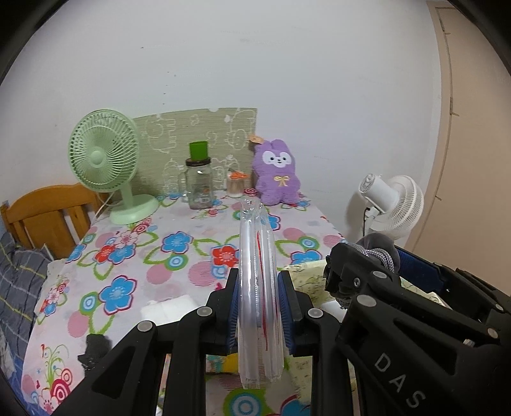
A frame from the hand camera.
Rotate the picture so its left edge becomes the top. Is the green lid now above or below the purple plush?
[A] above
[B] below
A
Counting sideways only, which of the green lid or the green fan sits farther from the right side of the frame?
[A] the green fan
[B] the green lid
A
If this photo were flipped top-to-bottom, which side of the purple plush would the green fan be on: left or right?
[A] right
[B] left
B
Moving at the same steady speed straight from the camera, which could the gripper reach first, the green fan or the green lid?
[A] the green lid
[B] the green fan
B
